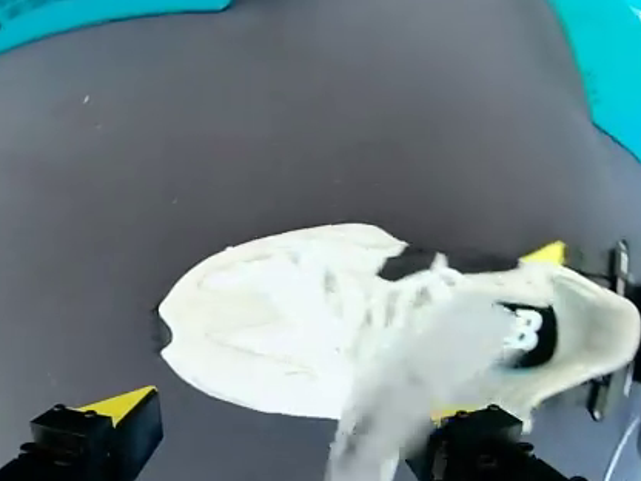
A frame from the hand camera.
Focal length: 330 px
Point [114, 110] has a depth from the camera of 20 cm.
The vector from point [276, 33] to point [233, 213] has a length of 15 cm.
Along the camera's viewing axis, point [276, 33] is 22 cm out.
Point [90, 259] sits 19 cm from the camera.
